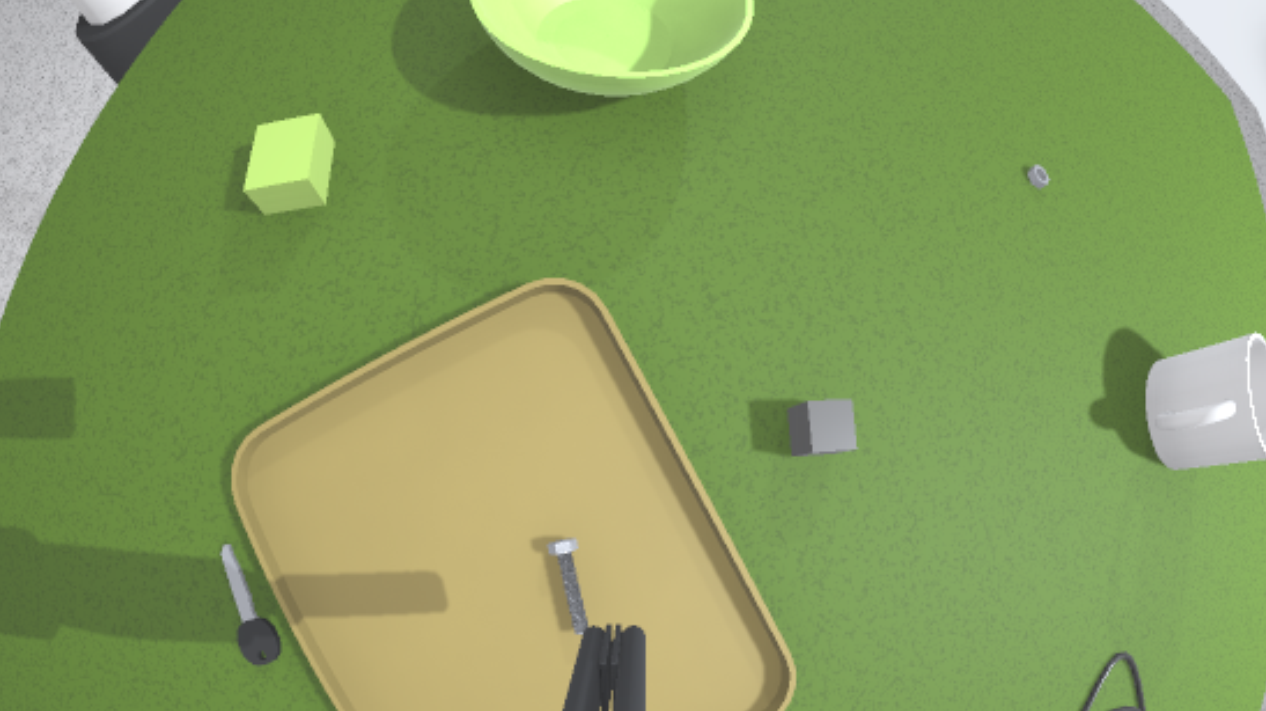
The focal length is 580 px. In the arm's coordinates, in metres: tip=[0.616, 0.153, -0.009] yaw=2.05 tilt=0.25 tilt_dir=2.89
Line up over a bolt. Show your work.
Bolt: pixel (570, 582)
Spot straight below the gripper: (596, 606)
Gap right in the image ≈ -0.010 m
Gap up in the image ≈ 0.011 m
Image right, in the arm's axes = (cos(yaw), sin(yaw)) = (cos(2.05), sin(2.05)) = (-0.461, 0.887)
Image up, in the arm's axes = (-sin(yaw), cos(yaw)) = (-0.887, -0.461)
Move = gap right * image right + gap up * image up = -0.010 * (-0.461, 0.887) + 0.011 * (-0.887, -0.461) = (-0.005, -0.014) m
Goal = tip + move = (0.616, 0.153) + (-0.005, -0.014) = (0.611, 0.139) m
Length of the move = sqrt((-0.005)^2 + (-0.014)^2) = 0.015 m
Lined up before the move (within 0.02 m)? 0.015 < 0.02, so yes
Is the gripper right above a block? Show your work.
Block: pixel (290, 165)
Spot straight below the gripper: (596, 606)
Gap right in the image ≈ -0.130 m
Gap up in the image ≈ 0.173 m
Image right, in the arm's axes = (cos(yaw), sin(yaw)) = (cos(2.05), sin(2.05)) = (-0.461, 0.887)
Image up, in the arm's axes = (-sin(yaw), cos(yaw)) = (-0.887, -0.461)
Move = gap right * image right + gap up * image up = -0.130 * (-0.461, 0.887) + 0.173 * (-0.887, -0.461) = (-0.094, -0.195) m
Goal = tip + move = (0.616, 0.153) + (-0.094, -0.195) = (0.522, -0.042) m
Length of the move = sqrt((-0.094)^2 + (-0.195)^2) = 0.216 m
Lined up (within 0.02 m)? 0.216 >= 0.02, so no
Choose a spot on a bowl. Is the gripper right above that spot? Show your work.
Bowl: pixel (609, 1)
Spot straight below the gripper: (596, 606)
Gap right in the image ≈ 0.006 m
Gap up in the image ≈ 0.291 m
Image right, in the arm's axes = (cos(yaw), sin(yaw)) = (cos(2.05), sin(2.05)) = (-0.461, 0.887)
Image up, in the arm's axes = (-sin(yaw), cos(yaw)) = (-0.887, -0.461)
Move = gap right * image right + gap up * image up = 0.006 * (-0.461, 0.887) + 0.291 * (-0.887, -0.461) = (-0.261, -0.129) m
Goal = tip + move = (0.616, 0.153) + (-0.261, -0.129) = (0.355, 0.024) m
Length of the move = sqrt((-0.261)^2 + (-0.129)^2) = 0.291 m
Lined up (within 0.02 m)? 0.291 >= 0.02, so no
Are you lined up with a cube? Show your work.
Cube: pixel (822, 427)
Spot straight below the gripper: (596, 606)
Gap right in the image ≈ 0.085 m
Gap up in the image ≈ 0.066 m
Image right, in the arm's axes = (cos(yaw), sin(yaw)) = (cos(2.05), sin(2.05)) = (-0.461, 0.887)
Image up, in the arm's axes = (-sin(yaw), cos(yaw)) = (-0.887, -0.461)
Move = gap right * image right + gap up * image up = 0.085 * (-0.461, 0.887) + 0.066 * (-0.887, -0.461) = (-0.098, 0.045) m
Goal = tip + move = (0.616, 0.153) + (-0.098, 0.045) = (0.518, 0.198) m
Length of the move = sqrt((-0.098)^2 + 0.045^2) = 0.108 m
Lined up (within 0.02 m)? 0.108 >= 0.02, so no
